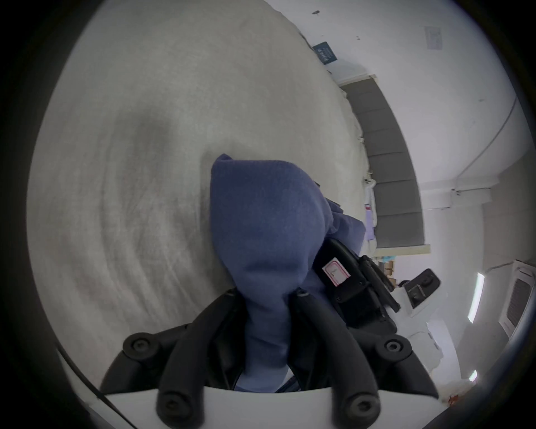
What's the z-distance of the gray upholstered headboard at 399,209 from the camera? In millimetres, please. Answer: Its depth is about 597 mm.
